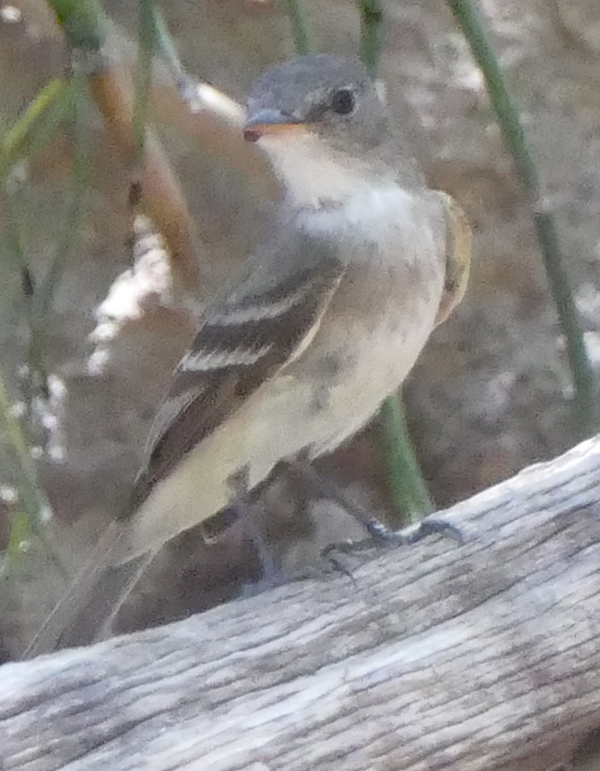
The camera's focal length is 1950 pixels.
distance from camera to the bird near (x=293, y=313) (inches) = 14.6
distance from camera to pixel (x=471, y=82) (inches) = 21.2
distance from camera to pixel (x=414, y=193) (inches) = 15.4
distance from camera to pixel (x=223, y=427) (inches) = 15.2
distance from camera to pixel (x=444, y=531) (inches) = 14.7
